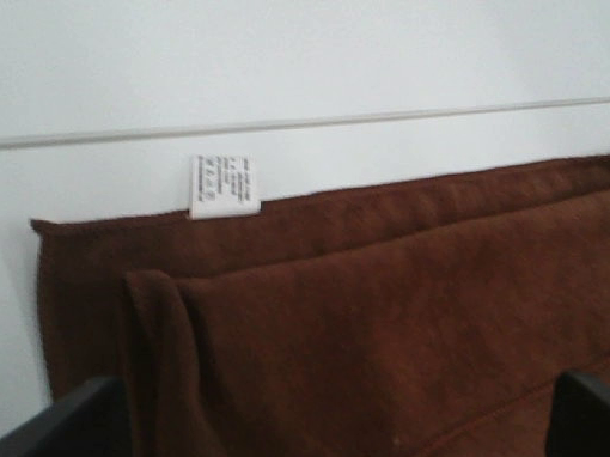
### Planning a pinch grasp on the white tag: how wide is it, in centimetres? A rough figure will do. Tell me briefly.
About 3 cm, judging by the image.

